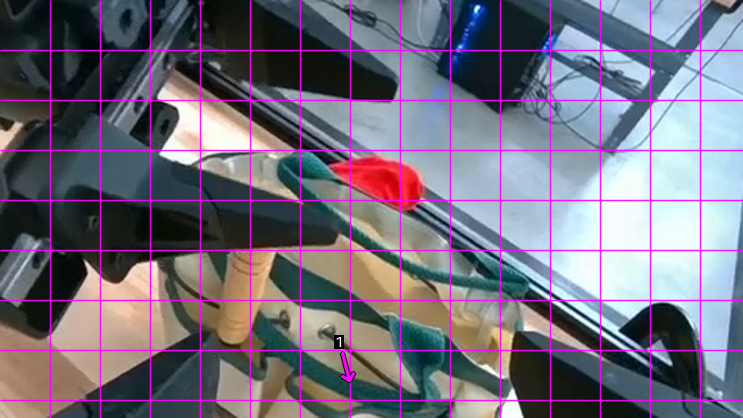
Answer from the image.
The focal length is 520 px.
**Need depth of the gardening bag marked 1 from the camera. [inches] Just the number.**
10

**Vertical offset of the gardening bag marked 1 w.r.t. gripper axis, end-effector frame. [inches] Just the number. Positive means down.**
+3

